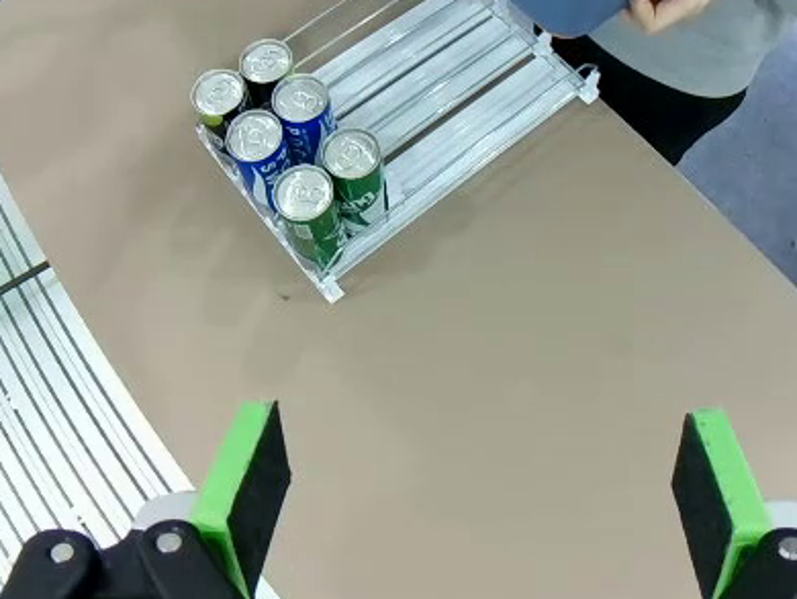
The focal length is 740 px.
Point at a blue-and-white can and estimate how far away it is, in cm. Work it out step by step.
Position in the image: (299, 99)
Endpoints: (292, 76), (318, 153)
Apparent span = √((318 - 292)² + (153 - 76)²) = 81 px
Physical span ≈ 7.7 cm
Distance = focal length · physical span / apparent span = 740 · 7.7 / 81 = 70.3 cm
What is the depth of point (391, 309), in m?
0.715
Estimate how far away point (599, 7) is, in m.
0.535
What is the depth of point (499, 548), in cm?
63.0
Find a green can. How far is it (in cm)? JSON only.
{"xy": [303, 191], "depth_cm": 60.7}
